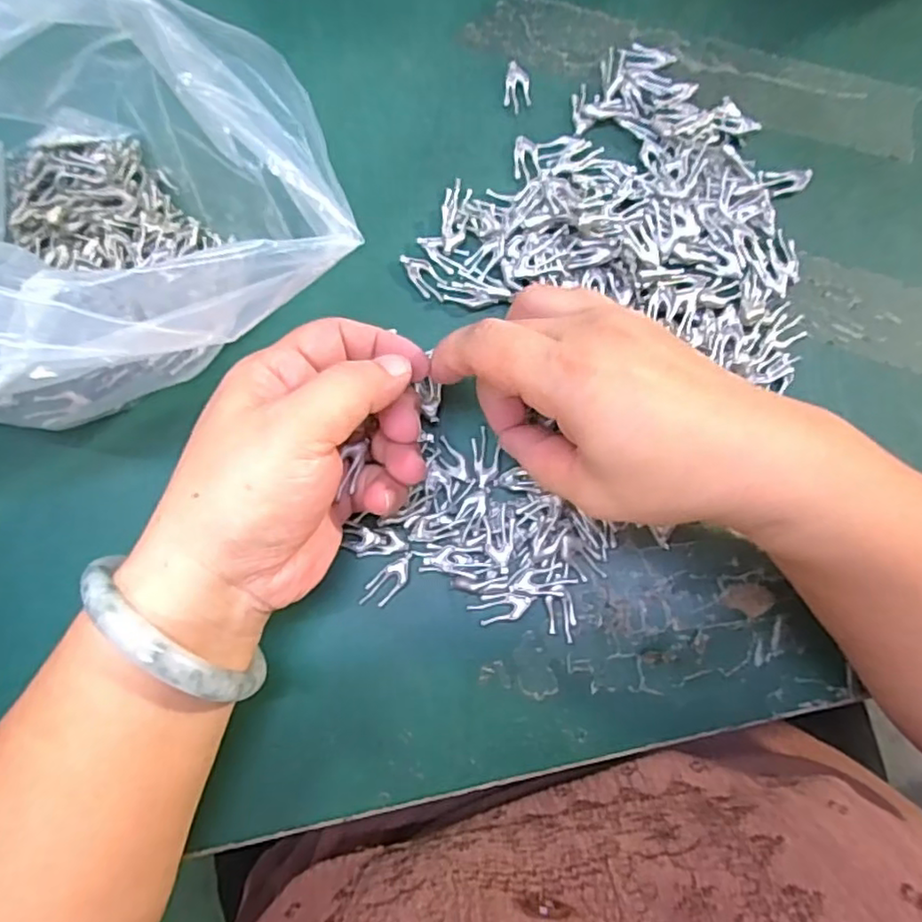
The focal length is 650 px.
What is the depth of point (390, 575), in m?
0.269
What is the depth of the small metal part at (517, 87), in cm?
32.5
